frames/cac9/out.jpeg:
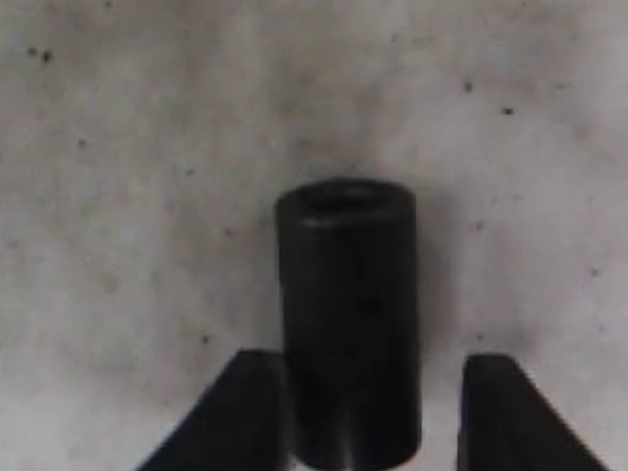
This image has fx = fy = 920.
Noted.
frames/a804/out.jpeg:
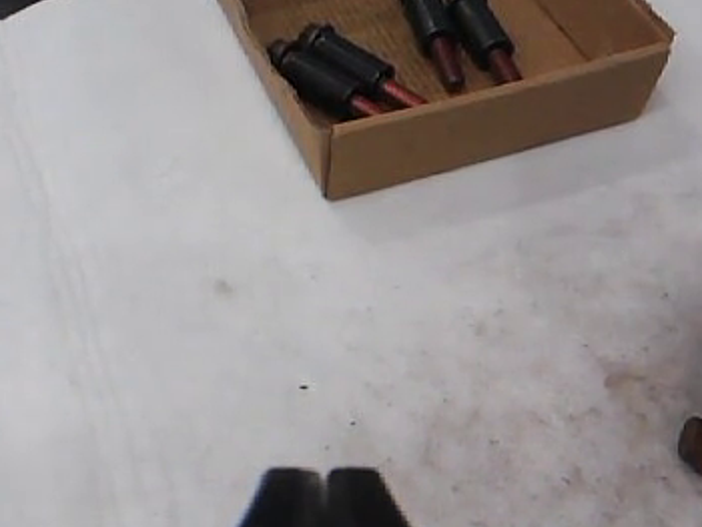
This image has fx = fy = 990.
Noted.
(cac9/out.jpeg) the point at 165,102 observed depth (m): 0.116
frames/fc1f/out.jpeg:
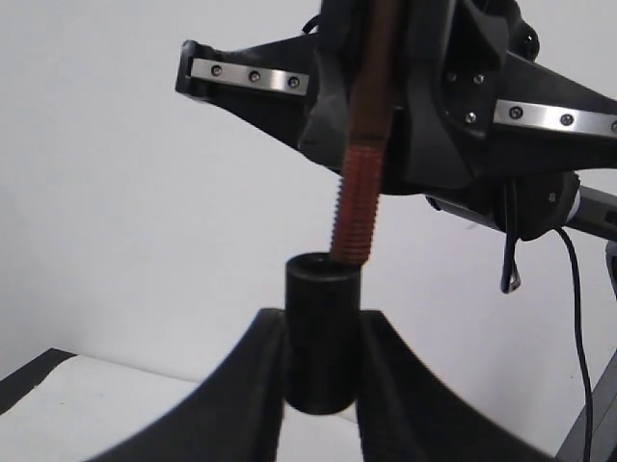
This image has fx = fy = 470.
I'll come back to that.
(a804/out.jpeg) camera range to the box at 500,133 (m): 0.412
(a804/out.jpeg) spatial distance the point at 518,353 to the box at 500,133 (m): 0.101
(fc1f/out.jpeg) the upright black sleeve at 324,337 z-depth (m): 0.099
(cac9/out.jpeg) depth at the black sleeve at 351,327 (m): 0.114
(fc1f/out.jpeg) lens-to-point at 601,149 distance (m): 0.154
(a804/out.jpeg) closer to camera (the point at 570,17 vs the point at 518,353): point at 518,353
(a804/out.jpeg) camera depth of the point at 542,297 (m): 0.378
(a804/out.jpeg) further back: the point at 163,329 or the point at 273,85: point at 273,85
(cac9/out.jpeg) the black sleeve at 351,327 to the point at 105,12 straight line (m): 0.048
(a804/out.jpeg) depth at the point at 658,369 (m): 0.359
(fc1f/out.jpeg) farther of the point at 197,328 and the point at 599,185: point at 197,328
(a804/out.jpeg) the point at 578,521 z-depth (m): 0.319
